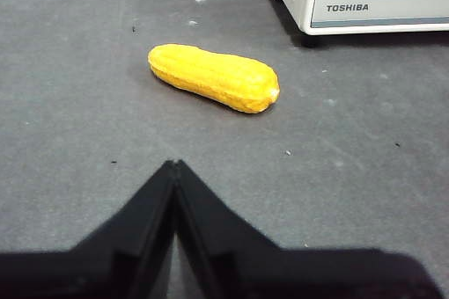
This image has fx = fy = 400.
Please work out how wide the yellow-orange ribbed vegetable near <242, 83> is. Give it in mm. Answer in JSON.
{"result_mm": 39}

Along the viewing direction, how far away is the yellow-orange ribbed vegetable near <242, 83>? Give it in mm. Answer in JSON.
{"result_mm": 327}

